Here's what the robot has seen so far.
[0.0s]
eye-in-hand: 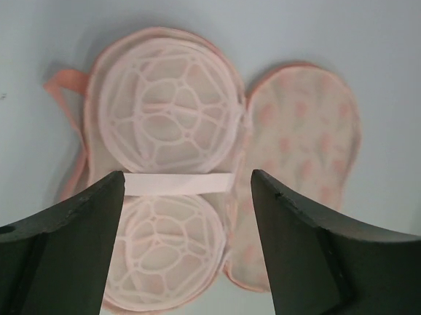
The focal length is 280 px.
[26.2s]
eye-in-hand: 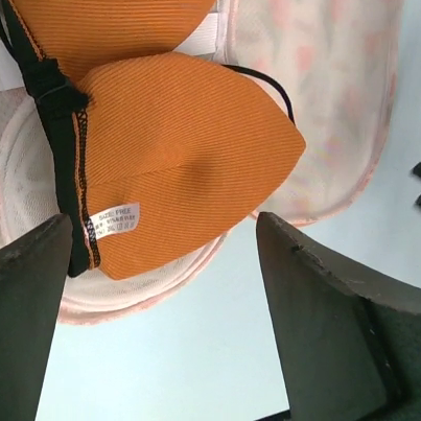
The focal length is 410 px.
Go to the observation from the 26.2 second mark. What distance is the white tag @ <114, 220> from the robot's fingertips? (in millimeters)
60 mm
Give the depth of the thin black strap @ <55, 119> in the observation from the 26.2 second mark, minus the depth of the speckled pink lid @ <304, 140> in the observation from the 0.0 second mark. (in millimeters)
-196 mm
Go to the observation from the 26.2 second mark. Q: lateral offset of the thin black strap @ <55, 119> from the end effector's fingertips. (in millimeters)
left by 49 mm
